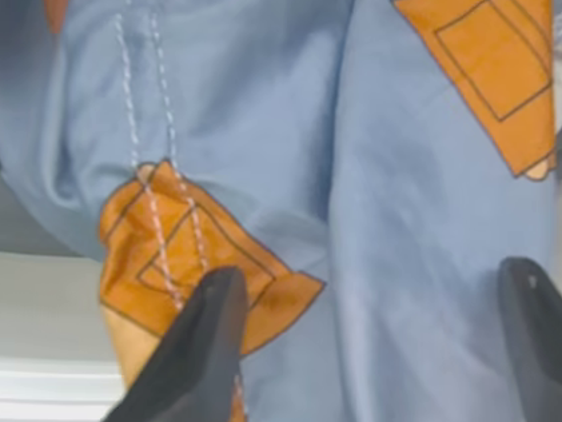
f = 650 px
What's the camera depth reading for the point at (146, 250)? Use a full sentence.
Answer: The point at (146, 250) has a depth from the camera of 4.3 inches.
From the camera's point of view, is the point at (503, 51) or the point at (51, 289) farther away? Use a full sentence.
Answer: Out of the point at (51, 289) and the point at (503, 51), the one further from the camera is the point at (51, 289).
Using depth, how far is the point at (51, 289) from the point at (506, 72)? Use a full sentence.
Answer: The segment joining the point at (51, 289) and the point at (506, 72) has a length of 5.6 inches.
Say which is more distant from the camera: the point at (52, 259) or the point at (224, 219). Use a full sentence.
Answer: From the camera's viewpoint, the farther of the point at (52, 259) and the point at (224, 219) is the point at (52, 259).
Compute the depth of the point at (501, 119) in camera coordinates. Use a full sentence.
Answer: By my estimate, the point at (501, 119) is 4.0 inches from the camera.
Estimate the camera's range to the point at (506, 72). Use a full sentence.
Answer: The camera sees the point at (506, 72) at a depth of 4.1 inches.
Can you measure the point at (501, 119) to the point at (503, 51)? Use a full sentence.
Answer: The actual distance between the point at (501, 119) and the point at (503, 51) is close to 0.5 inches.
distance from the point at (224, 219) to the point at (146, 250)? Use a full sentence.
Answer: In the real scene, the point at (224, 219) and the point at (146, 250) are separated by 0.5 inches, point to point.
